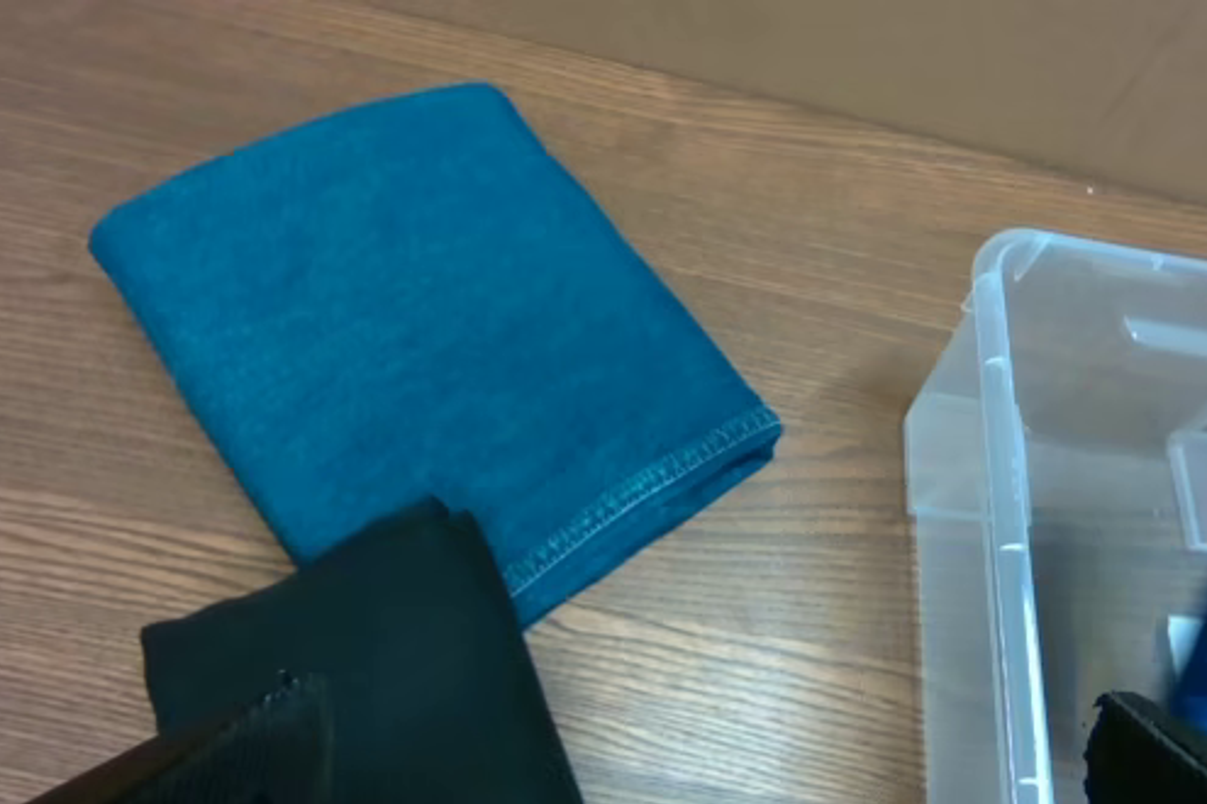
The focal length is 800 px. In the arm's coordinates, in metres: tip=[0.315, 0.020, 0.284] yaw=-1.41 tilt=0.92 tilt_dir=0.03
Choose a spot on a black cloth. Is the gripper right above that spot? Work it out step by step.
Black cloth: pixel (454, 802)
Going straight down, the gripper lands at: (592, 792)
Error right in the image ≈ -0.052 m
Error up in the image ≈ -0.006 m
Image right, in the arm's axes = (cos(yaw), sin(yaw)) = (cos(-1.41), sin(-1.41)) = (0.160, -0.987)
Image up, in the arm's axes = (-sin(yaw), cos(yaw)) = (0.987, 0.160)
Move = error right * image right + error up * image up = -0.052 * (0.160, -0.987) + (-0.006) * (0.987, 0.160) = (-0.014, 0.050) m
Goal = tip + move = (0.315, 0.020) + (-0.014, 0.050) = (0.301, 0.070) m
Distance to move = sqrt((-0.014)^2 + 0.050^2) = 0.052 m
Lined up (within 0.02 m)? 0.052 >= 0.02, so no
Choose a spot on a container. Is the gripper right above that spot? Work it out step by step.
Container: pixel (1110, 393)
Going straight down, the gripper lands at: (592, 792)
Error right in the image ≈ 0.269 m
Error up in the image ≈ 0.206 m
Image right, in the arm's axes = (cos(yaw), sin(yaw)) = (cos(-1.41), sin(-1.41)) = (0.160, -0.987)
Image up, in the arm's axes = (-sin(yaw), cos(yaw)) = (0.987, 0.160)
Move = error right * image right + error up * image up = 0.269 * (0.160, -0.987) + 0.206 * (0.987, 0.160) = (0.246, -0.233) m
Goal = tip + move = (0.315, 0.020) + (0.246, -0.233) = (0.561, -0.213) m
Distance to move = sqrt(0.246^2 + (-0.233)^2) = 0.339 m
Lined up (within 0.02 m)? 0.339 >= 0.02, so no
